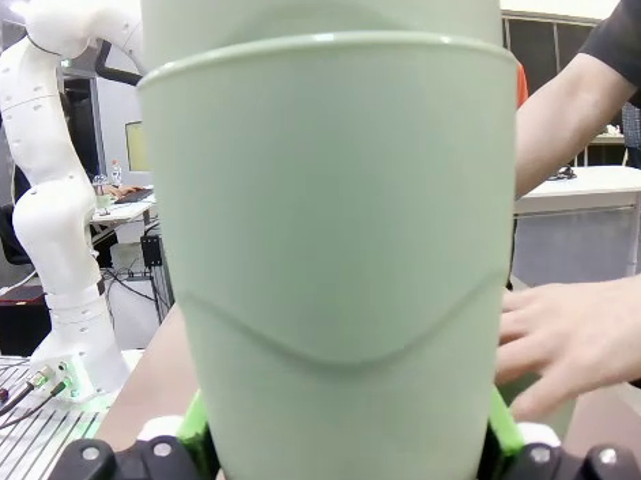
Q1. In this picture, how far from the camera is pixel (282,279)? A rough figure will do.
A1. 7 centimeters

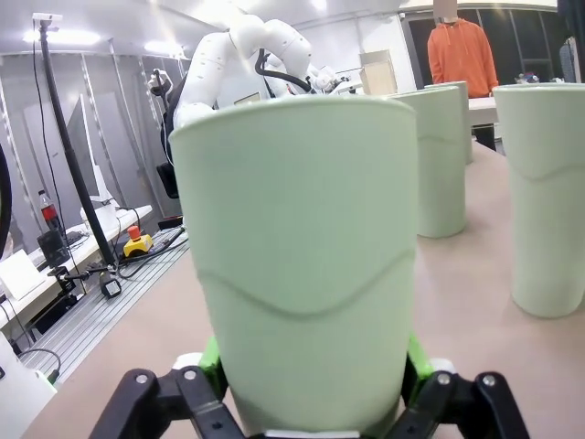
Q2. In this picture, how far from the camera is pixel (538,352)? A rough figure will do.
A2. 14 centimeters

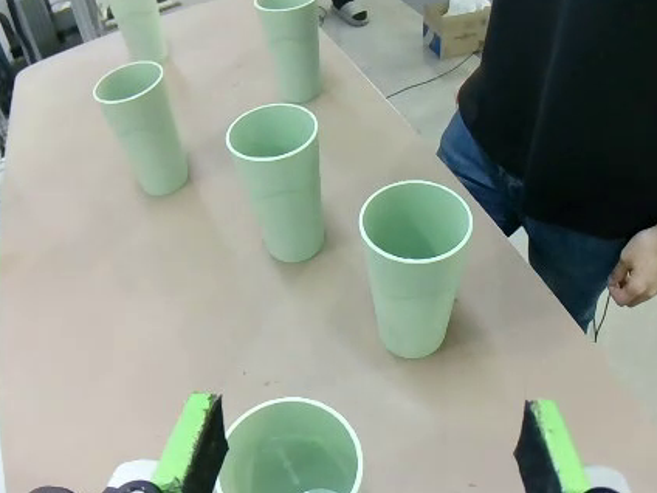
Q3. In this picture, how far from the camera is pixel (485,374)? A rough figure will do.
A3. 48 centimeters

